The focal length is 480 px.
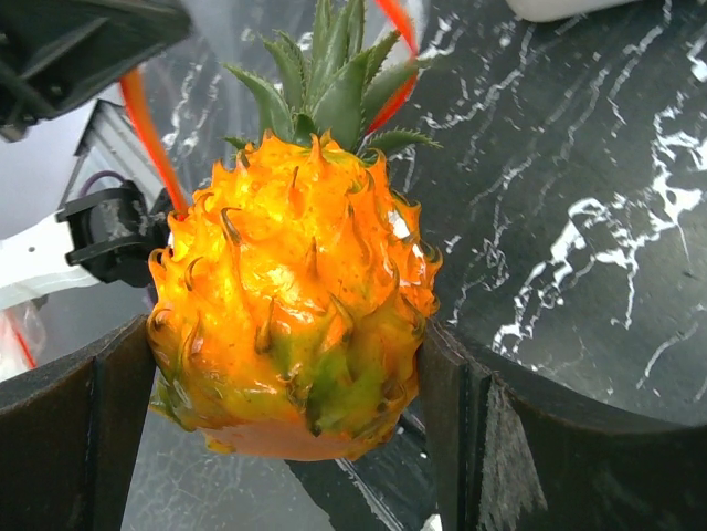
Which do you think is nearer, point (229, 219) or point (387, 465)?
point (229, 219)

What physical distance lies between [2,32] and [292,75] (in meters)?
0.135

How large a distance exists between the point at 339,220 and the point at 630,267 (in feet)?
0.903

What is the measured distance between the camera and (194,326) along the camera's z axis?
0.395ft

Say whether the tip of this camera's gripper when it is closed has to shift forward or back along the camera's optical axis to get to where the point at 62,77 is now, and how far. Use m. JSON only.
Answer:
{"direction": "forward", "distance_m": 0.073}

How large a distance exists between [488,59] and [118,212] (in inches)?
13.69

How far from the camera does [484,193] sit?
386 mm

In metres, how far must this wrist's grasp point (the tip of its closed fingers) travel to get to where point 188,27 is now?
0.158

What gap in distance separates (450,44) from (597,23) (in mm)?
109

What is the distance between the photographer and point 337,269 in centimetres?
12.4

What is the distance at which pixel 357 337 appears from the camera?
0.122m

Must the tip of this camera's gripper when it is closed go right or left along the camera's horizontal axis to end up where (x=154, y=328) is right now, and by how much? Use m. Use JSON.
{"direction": "left", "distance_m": 0.034}

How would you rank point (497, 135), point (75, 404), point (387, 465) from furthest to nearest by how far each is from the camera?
point (387, 465) → point (497, 135) → point (75, 404)

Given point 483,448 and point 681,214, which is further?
point 681,214

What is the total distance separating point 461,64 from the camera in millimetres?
404

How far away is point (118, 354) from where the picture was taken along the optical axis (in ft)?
0.345

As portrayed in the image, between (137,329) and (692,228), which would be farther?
(692,228)

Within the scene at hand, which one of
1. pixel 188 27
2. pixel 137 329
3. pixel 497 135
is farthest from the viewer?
pixel 497 135

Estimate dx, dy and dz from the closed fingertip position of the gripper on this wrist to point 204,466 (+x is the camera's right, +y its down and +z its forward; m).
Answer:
(-0.148, 0.207, 0.375)

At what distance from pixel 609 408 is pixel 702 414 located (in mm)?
291

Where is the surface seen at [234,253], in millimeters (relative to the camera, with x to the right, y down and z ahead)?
(-31, -3, 123)

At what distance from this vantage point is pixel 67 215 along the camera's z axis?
0.422 meters

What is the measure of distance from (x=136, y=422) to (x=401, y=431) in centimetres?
32.5

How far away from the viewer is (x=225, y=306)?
0.393 feet

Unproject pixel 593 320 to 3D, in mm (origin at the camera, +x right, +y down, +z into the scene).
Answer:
(164, 38, 340)

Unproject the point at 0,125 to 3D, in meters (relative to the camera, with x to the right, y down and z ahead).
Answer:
(-0.166, -0.066, 0.212)

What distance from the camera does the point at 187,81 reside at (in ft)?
1.923
